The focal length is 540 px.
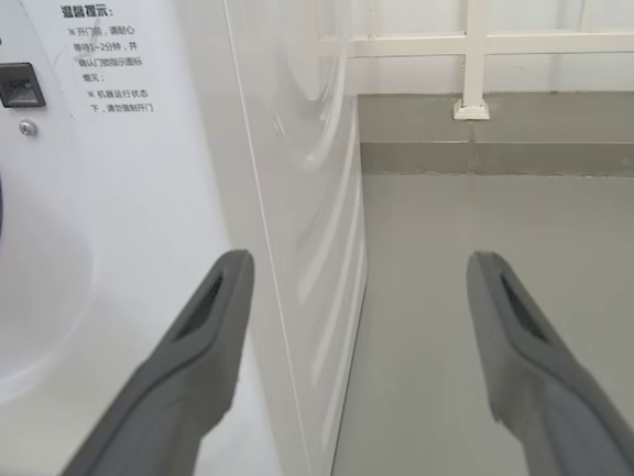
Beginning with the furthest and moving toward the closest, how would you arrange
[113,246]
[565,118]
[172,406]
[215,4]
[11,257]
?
1. [565,118]
2. [11,257]
3. [113,246]
4. [215,4]
5. [172,406]

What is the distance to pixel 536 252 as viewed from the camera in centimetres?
82.7

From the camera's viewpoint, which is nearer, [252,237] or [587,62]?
[252,237]

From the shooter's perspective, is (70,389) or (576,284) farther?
(576,284)

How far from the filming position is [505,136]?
3.285 feet

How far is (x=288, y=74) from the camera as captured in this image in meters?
0.35

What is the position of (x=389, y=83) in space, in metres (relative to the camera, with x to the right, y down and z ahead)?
(0.152, -0.329, 1.109)

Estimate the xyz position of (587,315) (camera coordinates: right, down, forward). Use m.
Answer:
(0.362, 0.104, 0.717)

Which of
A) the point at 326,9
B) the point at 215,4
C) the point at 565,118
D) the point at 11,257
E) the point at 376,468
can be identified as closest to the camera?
the point at 215,4

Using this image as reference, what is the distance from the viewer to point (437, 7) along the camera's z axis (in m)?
1.00

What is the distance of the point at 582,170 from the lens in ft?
3.19

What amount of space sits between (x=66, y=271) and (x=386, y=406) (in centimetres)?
42.2

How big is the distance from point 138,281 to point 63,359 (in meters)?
0.10

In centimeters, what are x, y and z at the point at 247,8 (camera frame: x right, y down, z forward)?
(-3.7, -11.9, 26.9)

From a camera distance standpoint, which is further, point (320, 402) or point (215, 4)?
point (320, 402)

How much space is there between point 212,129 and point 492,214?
2.480 feet

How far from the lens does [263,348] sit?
12.86 inches

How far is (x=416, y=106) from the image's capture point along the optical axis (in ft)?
3.64

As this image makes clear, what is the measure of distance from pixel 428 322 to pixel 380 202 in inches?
11.73

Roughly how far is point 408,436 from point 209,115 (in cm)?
47.9

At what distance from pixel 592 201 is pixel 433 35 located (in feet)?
1.37

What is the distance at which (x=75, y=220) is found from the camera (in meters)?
0.30

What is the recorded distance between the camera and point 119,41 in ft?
0.70
